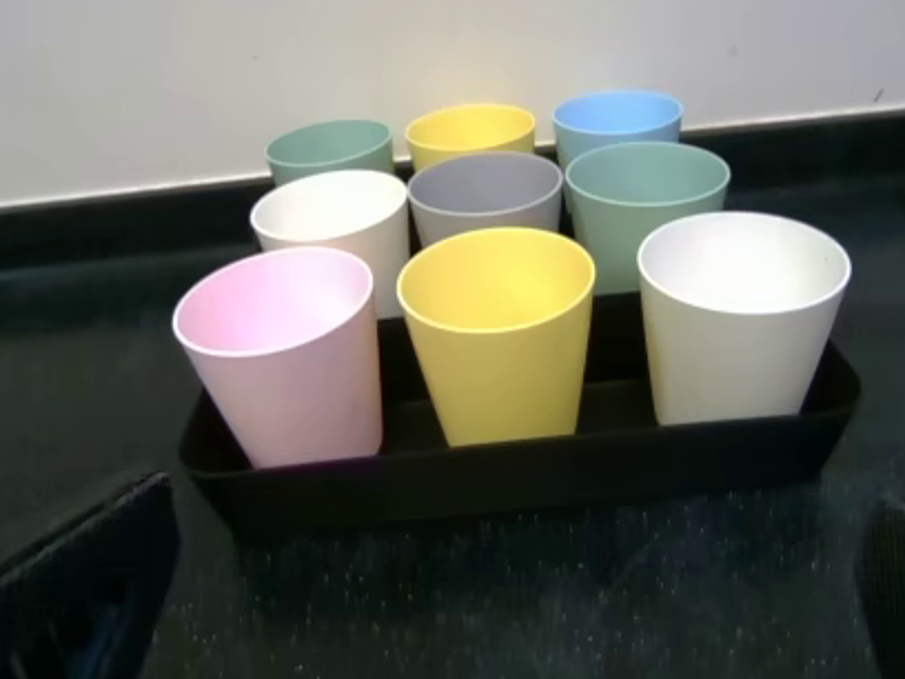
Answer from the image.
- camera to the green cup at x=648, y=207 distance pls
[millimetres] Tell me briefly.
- Along the camera's viewing axis, the green cup at x=648, y=207 is 308 mm out.
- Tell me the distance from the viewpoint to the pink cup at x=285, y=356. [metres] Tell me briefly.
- The pink cup at x=285, y=356 appears at a camera distance of 0.247 m.
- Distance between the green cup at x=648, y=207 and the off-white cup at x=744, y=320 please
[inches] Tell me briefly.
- The green cup at x=648, y=207 and the off-white cup at x=744, y=320 are 3.3 in apart.
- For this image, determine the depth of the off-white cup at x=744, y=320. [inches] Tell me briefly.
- Relative to the camera, the off-white cup at x=744, y=320 sits at a depth of 9.5 in.
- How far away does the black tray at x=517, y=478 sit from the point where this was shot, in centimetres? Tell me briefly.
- From the lens, the black tray at x=517, y=478 is about 27.1 cm away.
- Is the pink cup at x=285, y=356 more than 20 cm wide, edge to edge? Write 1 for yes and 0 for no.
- 0
